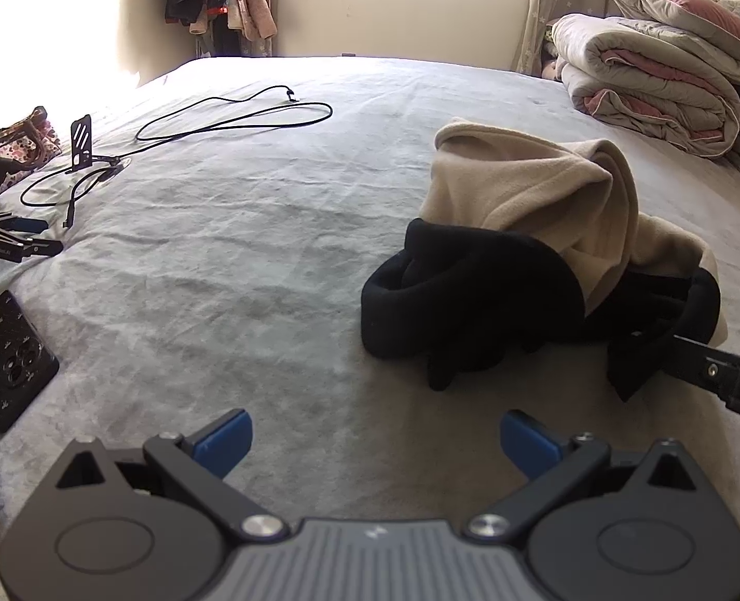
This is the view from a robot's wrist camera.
**Question:** distance from camera to the point at (586, 421)? Use a full sentence.
**Answer:** The point at (586, 421) has a depth from the camera of 18.4 centimeters.

**Question:** distance from camera to the point at (343, 393)? Use a full sentence.
**Answer:** The point at (343, 393) has a depth from the camera of 20.0 centimeters.

**Question:** distance from camera to the point at (511, 174)? Use a full sentence.
**Answer:** The point at (511, 174) has a depth from the camera of 17.4 centimeters.

**Question:** distance from camera to the point at (247, 145)? Use a full sentence.
**Answer:** The point at (247, 145) has a depth from the camera of 47.9 centimeters.

**Question:** distance from camera to the point at (295, 217)? Use a full sentence.
**Answer:** The point at (295, 217) has a depth from the camera of 33.1 centimeters.

**Question:** distance from camera to the point at (380, 32)? Use a full sentence.
**Answer:** The point at (380, 32) has a depth from the camera of 191.6 centimeters.

